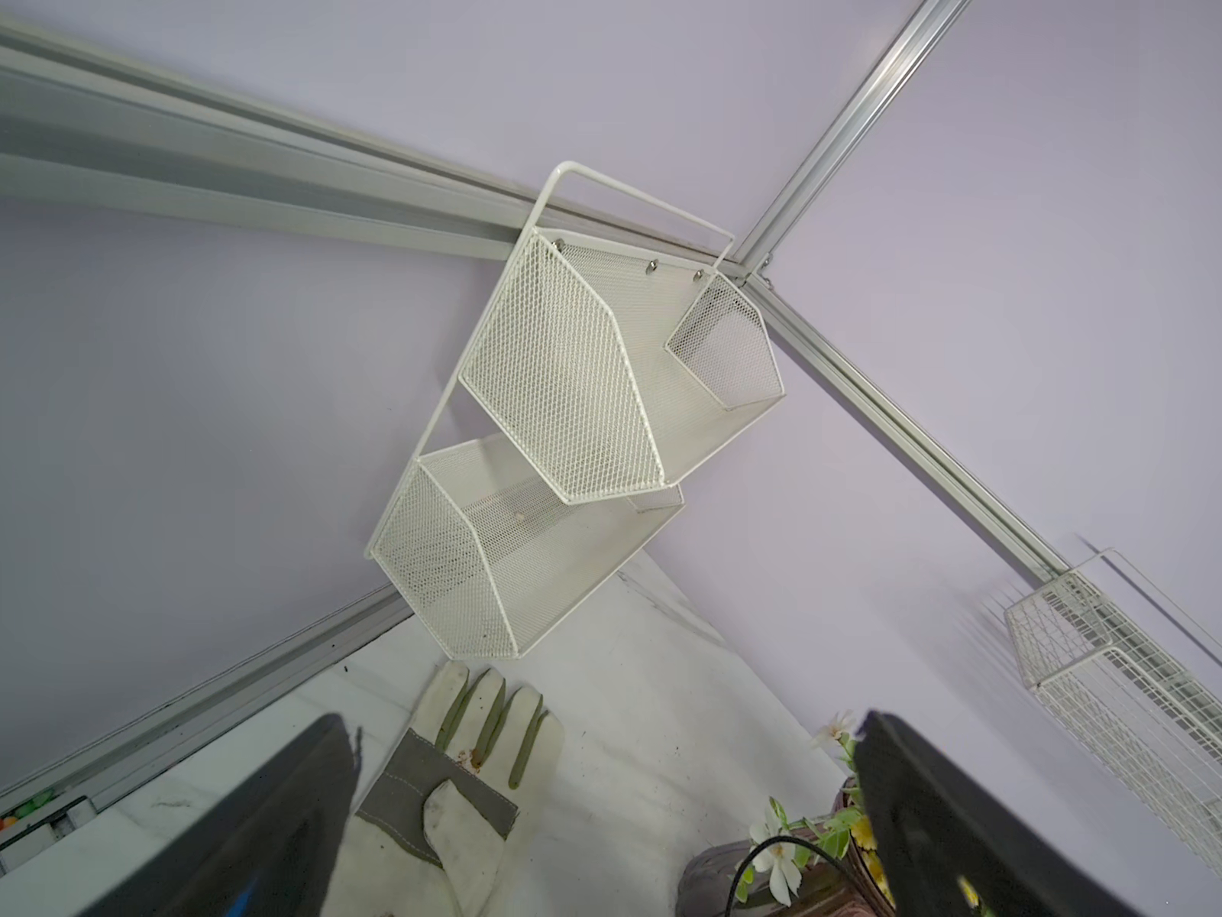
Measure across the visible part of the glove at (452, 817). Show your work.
True span ≈ 13.6 cm
Edges: (381, 775), (521, 858)
Apparent span = √((521 - 381)² + (858 - 775)²) = 163 px
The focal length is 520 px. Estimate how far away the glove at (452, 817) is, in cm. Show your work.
Depth = focal length × true span / apparent span = 520 × 13.6 / 163 = 43.4 cm
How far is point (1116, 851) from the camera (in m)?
0.63
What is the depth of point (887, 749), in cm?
8.7
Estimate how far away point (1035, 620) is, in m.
0.59
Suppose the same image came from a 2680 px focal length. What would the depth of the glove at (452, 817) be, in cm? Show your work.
Depth = focal length × true span / apparent span = 2680 × 13.6 / 163 = 223.6 cm
